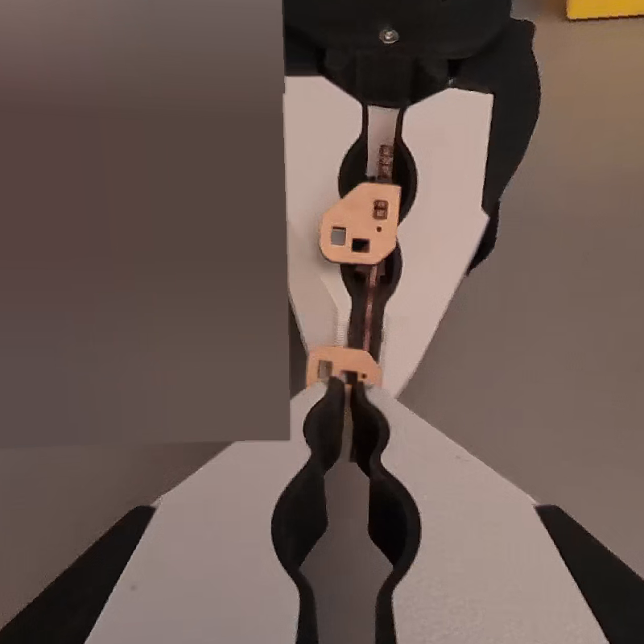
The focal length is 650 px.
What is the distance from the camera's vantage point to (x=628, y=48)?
0.41 meters

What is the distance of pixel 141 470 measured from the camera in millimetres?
254

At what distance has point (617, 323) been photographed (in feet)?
0.88

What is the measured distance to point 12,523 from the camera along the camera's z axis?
0.25m

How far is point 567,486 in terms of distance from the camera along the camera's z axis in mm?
219
